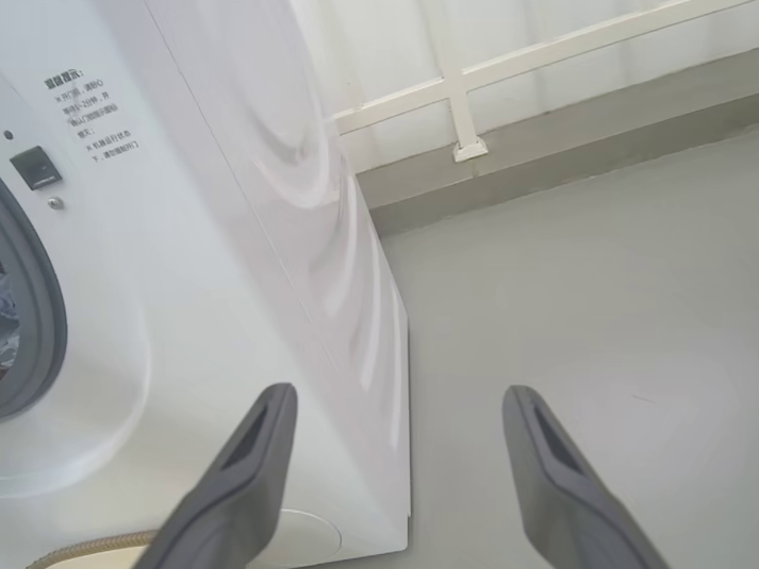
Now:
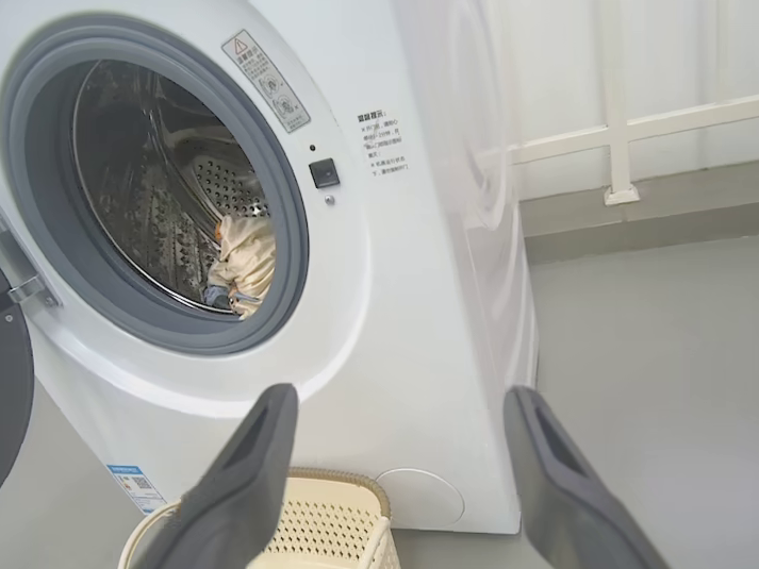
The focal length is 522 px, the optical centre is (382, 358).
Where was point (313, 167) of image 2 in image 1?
[18, 162]
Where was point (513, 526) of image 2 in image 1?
[401, 542]
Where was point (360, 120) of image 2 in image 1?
[50, 87]
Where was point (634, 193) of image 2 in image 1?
[482, 145]
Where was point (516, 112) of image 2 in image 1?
[347, 73]
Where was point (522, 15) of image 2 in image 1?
out of view
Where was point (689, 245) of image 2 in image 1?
[543, 192]
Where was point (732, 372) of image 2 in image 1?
[601, 319]
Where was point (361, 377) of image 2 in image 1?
[172, 417]
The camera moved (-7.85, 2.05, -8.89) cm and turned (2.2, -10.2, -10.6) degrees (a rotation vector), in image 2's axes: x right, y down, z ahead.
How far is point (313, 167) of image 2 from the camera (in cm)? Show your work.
In image 1: (18, 162)
Lens distortion: small
Corrected for the turn = (18, 162) rotated by (-2.2, 10.2, 10.6) degrees = (180, 153)
Disparity in x = 180 - 313 = -133 px
Pixels from centre = 180 - 382 = -202 px
Depth = (focal length * move right - pixels from centre * move ahead) / disparity = (522 * (-7.85) - (-202) * (-8.89)) / (-133) = (-4097.7 - 1795.78) / (-133) = -5893.48 / (-133) = 44.3 cm
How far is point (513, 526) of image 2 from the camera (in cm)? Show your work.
In image 1: (401, 542)
Lens distortion: small
Corrected for the turn = (401, 542) rotated by (-2.2, 10.2, 10.6) degrees = (458, 577)
Disparity in x = 458 - 513 = -55 px
Pixels from centre = 458 - 382 = 76 px
Depth = (focal length * move right - pixels from centre * move ahead) / disparity = (522 * (-7.85) - 76 * (-8.89)) / (-55) = (-4097.7 - (-675.64)) / (-55) = -3422.06 / (-55) = 62.2 cm
